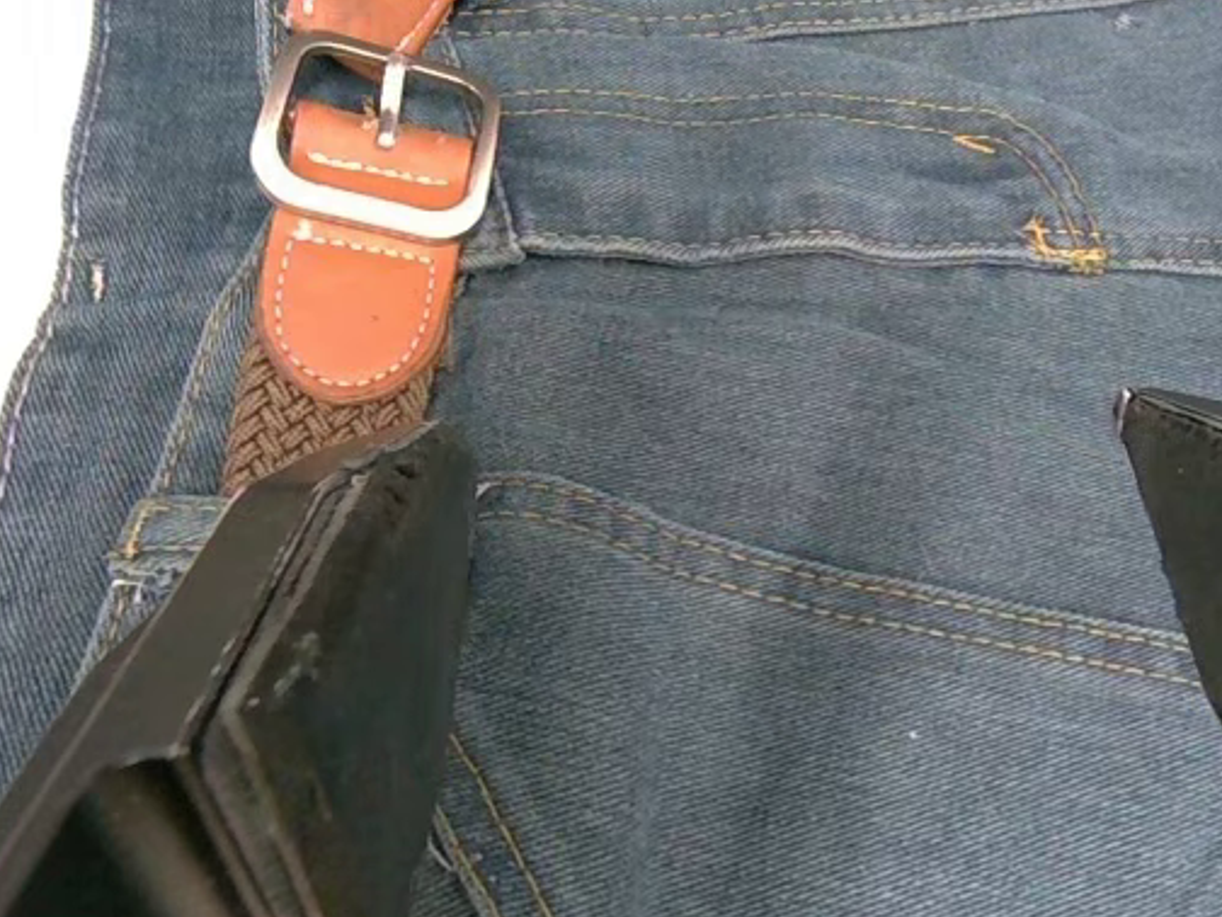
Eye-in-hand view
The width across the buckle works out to 34 mm.
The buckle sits 139 mm from the camera.
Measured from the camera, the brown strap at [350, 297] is 139 mm away.
